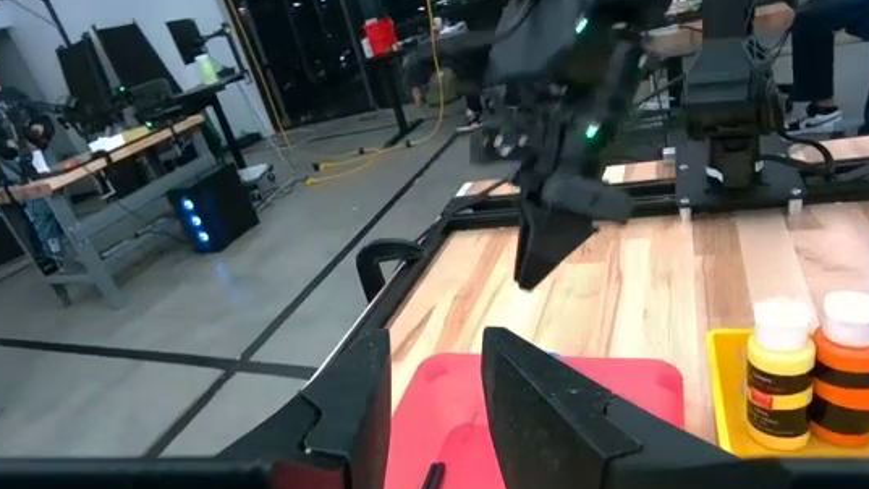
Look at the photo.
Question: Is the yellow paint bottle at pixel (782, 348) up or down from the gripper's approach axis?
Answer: Down.

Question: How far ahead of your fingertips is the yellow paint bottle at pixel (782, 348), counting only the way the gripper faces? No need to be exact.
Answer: 0.17 metres.

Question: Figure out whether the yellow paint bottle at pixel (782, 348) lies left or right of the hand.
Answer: Right.

